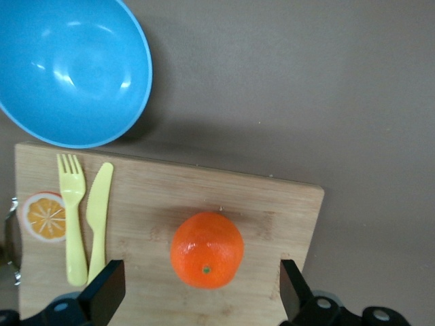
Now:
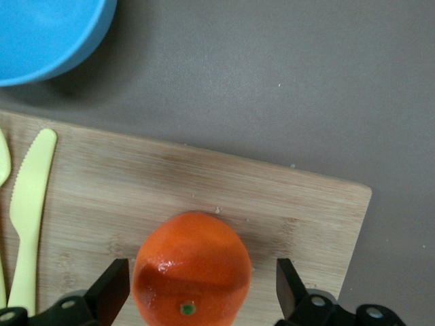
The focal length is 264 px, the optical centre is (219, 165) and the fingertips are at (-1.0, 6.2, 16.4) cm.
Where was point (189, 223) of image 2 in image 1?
[204, 220]
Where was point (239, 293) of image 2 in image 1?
[237, 260]
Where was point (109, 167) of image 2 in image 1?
[148, 184]
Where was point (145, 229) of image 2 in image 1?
[174, 223]
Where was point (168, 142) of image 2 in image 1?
[186, 166]
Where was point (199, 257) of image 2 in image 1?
[212, 240]
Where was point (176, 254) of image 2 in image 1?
[197, 239]
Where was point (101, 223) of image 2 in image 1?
[144, 220]
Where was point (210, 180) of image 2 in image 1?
[215, 190]
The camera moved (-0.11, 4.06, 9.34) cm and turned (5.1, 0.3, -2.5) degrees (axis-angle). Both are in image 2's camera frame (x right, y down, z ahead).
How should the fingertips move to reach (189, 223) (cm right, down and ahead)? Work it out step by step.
Same point in image 1: (204, 220)
Lens distortion: small
With the camera's turn undone = (204, 220) rotated by (-5.1, -0.3, 2.5) degrees = (199, 244)
Shift in y = 244 - 223 = 21 px
Pixels from centre = 244 - 165 = 79 px
Depth = (focal length × move down - pixels from centre × move ahead) / shift = (264 × 4.06 - 79 × 9.34) / 21 = (1071.84 - 737.86) / 21 = 333.98 / 21 = 15.9 cm
Right of the camera = (x - centre x) × depth / focal length = (189 - 219) × 15.9 / 264 = -1.8 cm
Down from the camera = (y - centre y) × depth / focal length = (223 - 165) × 15.9 / 264 = 3.5 cm
From the fingertips = (right, down, depth) - fingertips = (-1.8, 3.5, 15.9) - (-1.0, 6.2, 16.4) = (-0.8, -2.7, -0.5) cm
Between the fingers? no
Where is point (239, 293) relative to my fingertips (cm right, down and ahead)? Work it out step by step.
Same point in image 1: (237, 260)
Lens distortion: small
With the camera's turn undone = (237, 260) rotated by (-5.1, -0.3, 2.5) degrees = (231, 288)
Shift in x = 231 - 239 = -8 px, too small to triangulate
Depth ≈ 15.1 cm
Right of the camera = (x - centre x) × depth / focal length = (239 - 219) × 15.1 / 264 = 1.1 cm
Down from the camera = (y - centre y) × depth / focal length = (293 - 165) × 15.1 / 264 = 7.3 cm
From the fingertips = (right, down, depth) - fingertips = (1.1, 7.3, 15.1) - (-1.0, 6.2, 16.4) = (2.1, 1.1, -1.3) cm
Between the fingers? maybe
